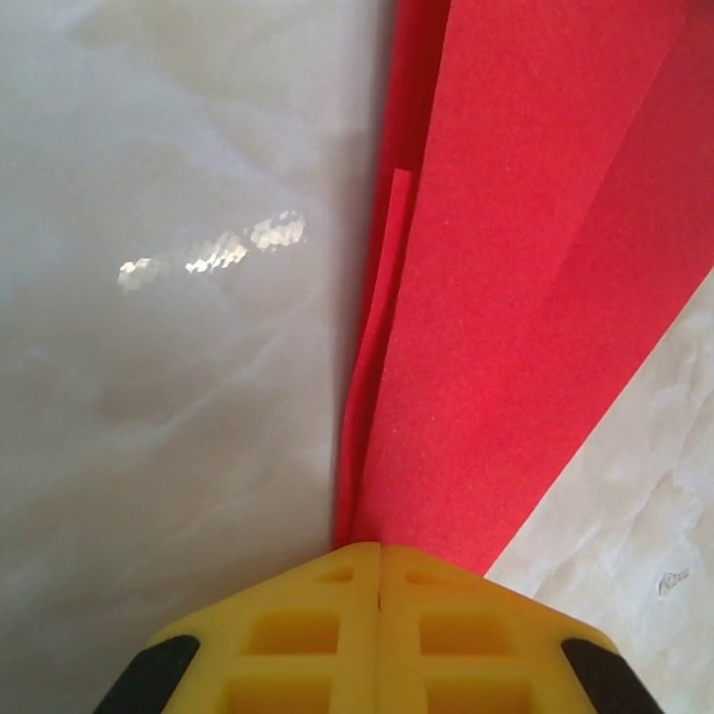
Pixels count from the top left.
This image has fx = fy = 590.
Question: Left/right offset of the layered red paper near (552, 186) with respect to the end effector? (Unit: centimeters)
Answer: Right 3.1 cm

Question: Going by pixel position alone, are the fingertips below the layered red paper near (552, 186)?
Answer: Yes

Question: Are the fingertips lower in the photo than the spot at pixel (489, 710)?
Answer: No

